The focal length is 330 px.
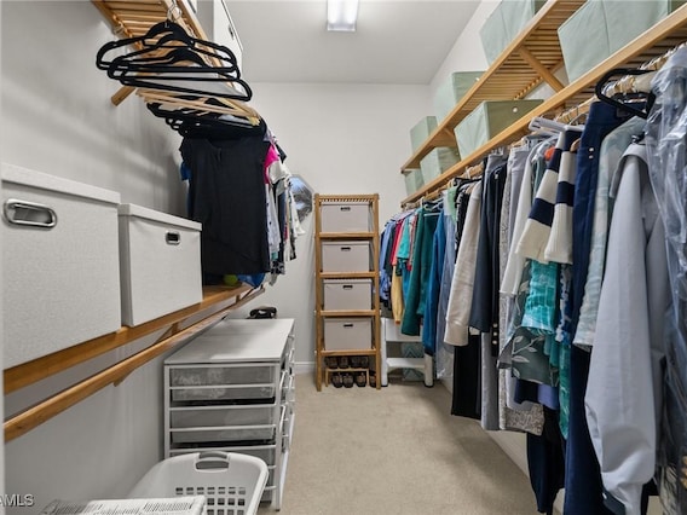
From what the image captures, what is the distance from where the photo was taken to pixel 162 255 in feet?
2.63

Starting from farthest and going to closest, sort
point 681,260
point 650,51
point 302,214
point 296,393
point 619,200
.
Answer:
point 302,214, point 296,393, point 650,51, point 619,200, point 681,260

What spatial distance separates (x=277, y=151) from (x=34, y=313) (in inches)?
49.1

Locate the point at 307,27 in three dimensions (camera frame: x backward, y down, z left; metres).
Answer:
(-2.48, -1.73, 0.27)

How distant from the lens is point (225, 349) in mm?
1467

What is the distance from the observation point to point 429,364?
9.31 feet

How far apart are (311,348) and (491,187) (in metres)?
2.45

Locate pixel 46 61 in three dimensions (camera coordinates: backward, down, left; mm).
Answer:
(-772, -466, 704)

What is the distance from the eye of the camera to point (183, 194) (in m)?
1.59

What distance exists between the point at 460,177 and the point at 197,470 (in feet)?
5.89

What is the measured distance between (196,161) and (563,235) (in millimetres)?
1267

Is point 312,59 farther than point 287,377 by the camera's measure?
Yes

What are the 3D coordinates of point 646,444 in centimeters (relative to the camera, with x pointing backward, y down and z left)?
(-58, 32, -52)

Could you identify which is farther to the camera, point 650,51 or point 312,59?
point 312,59

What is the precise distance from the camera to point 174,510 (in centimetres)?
72

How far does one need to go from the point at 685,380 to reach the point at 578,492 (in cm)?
33

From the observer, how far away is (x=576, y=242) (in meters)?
0.75

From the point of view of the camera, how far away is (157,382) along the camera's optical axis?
132 centimetres

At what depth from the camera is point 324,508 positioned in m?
1.46

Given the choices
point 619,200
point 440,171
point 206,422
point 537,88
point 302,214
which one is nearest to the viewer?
point 619,200

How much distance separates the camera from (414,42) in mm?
2677

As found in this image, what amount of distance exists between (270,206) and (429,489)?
4.95 feet

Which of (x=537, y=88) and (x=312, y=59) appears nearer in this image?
(x=537, y=88)
